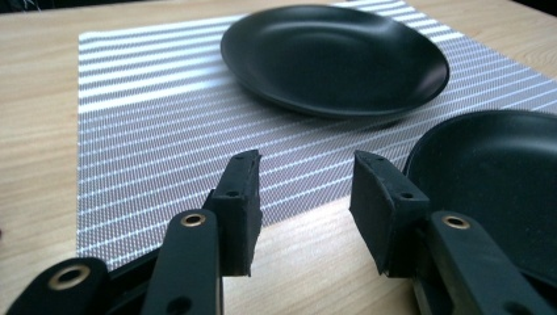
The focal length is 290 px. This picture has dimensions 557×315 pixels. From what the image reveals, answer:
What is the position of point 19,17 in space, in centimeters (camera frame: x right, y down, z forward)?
(-30.9, -16.7, 33.7)

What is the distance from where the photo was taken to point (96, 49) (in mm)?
297

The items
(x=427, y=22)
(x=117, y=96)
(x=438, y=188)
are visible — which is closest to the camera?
(x=438, y=188)

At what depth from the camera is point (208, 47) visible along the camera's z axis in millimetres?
312

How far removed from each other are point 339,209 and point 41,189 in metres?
0.187

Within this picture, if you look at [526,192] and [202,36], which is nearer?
[526,192]

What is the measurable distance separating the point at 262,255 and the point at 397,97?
0.577 feet

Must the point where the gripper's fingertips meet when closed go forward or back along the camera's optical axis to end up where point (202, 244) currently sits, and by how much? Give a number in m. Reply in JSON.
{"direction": "back", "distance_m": 0.051}

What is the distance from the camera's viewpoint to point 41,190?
176 mm

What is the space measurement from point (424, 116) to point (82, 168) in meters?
0.270

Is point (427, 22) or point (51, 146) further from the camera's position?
point (427, 22)

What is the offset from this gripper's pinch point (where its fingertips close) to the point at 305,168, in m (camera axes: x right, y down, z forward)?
(0.009, 0.000, 0.087)

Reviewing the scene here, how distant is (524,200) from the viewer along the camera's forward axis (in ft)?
0.552

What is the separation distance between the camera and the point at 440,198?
15.8cm

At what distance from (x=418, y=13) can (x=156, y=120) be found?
403 mm

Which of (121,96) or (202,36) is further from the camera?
(202,36)

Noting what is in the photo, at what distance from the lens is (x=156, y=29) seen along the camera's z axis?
33.6 cm

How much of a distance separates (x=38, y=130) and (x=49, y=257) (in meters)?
0.113

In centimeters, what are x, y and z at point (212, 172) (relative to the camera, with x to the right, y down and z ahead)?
(-4.6, 1.0, 19.3)

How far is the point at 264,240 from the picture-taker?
0.163 meters

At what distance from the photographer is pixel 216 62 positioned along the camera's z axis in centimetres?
29.1

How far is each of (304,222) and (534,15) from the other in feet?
1.741

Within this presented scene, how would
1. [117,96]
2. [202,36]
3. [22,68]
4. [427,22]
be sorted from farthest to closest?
1. [427,22]
2. [202,36]
3. [22,68]
4. [117,96]

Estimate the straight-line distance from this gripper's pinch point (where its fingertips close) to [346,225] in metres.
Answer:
0.074

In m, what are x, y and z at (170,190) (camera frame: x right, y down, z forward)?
(-0.070, 0.021, 0.182)

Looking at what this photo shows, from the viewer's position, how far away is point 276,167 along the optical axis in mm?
200

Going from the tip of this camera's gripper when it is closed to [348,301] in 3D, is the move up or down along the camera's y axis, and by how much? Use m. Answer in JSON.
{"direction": "down", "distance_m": 0.065}
